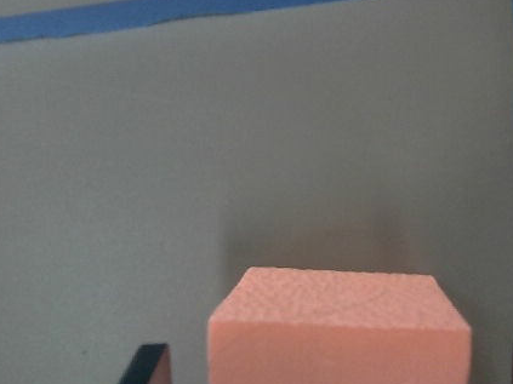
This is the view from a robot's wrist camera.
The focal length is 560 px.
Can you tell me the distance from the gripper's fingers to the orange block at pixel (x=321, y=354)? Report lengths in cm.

4.2

